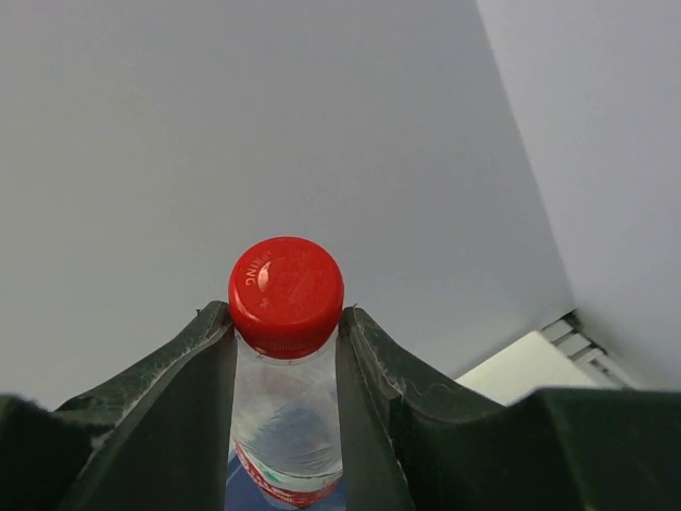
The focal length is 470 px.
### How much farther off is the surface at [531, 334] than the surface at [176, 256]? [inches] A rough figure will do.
7

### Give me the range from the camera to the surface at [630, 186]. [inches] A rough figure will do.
15

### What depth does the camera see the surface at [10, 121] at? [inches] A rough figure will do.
14

